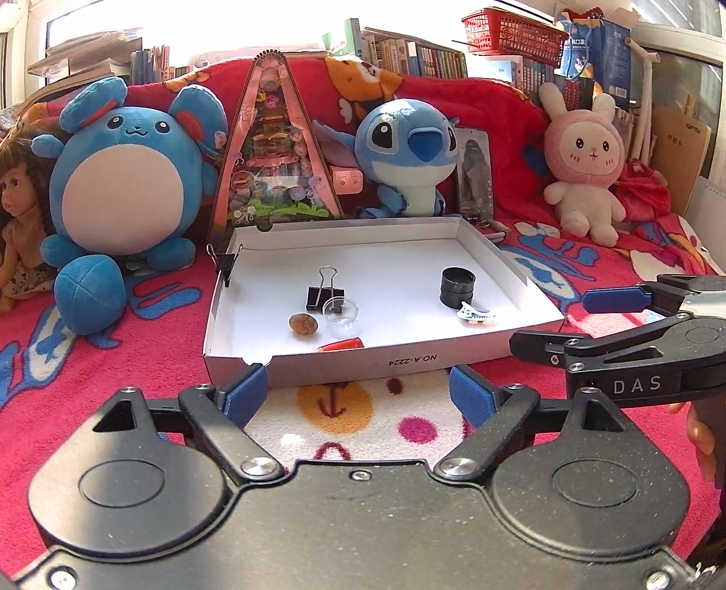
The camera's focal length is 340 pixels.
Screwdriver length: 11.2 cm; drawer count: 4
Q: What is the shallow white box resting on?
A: A colourful patterned blanket
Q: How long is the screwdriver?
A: 11.2 cm
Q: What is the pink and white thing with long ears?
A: A plush rabbit toy
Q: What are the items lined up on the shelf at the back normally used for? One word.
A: Reading
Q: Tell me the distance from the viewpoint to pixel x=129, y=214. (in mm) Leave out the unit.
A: 293
